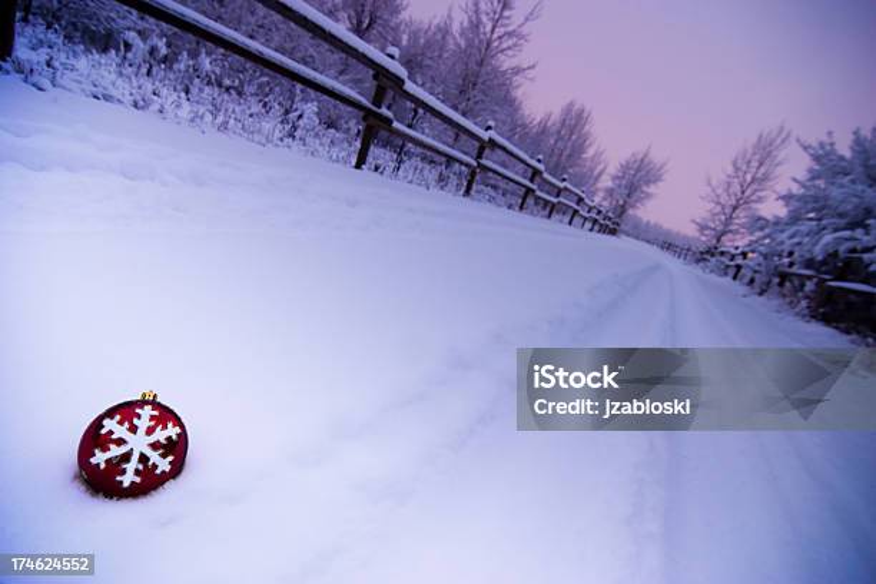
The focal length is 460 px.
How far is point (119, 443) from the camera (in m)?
1.370
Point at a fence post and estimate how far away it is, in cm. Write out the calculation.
Location: (367, 119)
Edges: (358, 168), (391, 47)
Apparent size = √((391 − 358)² + (168 − 47)²) = 125 px
Physical size ≈ 123.2 cm
Depth = focal length × physical size / apparent size = 460 × 123.2 / 125 = 453.4 cm
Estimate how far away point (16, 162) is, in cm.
211.7
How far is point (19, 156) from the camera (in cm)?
212.9
